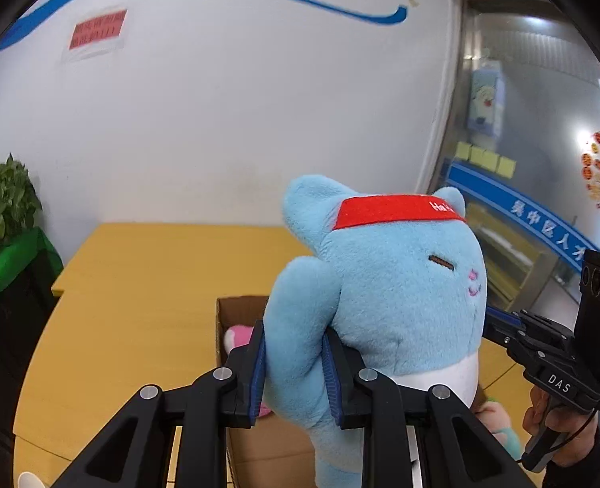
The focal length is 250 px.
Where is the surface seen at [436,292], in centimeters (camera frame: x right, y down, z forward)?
(6.0, 2.0, 9.4)

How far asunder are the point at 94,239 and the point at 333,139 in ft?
2.905

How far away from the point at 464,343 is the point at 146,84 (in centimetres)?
90.5

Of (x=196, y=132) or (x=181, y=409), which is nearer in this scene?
(x=181, y=409)

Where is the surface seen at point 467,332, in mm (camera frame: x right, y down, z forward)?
(83, 42, 94)

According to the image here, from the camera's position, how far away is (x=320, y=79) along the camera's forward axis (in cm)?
68.9

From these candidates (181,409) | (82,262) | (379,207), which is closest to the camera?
(181,409)

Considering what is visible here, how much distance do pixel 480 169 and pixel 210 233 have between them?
111.2 cm

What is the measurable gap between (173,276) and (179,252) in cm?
11.4

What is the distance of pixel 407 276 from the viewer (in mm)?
97

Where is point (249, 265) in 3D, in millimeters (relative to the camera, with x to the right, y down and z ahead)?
(-139, 59, 656)

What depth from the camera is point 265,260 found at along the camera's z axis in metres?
0.696

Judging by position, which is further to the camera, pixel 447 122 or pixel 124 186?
pixel 447 122

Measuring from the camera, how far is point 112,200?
67.0cm

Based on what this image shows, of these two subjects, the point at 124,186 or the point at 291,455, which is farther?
the point at 124,186

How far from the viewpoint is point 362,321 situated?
0.098 metres

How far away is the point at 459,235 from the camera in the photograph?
105 mm

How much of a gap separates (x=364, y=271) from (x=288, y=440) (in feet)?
1.046

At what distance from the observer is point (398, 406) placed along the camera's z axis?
6.1 cm

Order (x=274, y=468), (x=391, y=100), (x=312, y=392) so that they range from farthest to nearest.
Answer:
(x=391, y=100) > (x=274, y=468) > (x=312, y=392)

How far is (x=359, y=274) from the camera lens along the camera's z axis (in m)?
0.102

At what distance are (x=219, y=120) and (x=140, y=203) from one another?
1.290 feet

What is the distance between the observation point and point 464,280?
9.6 centimetres
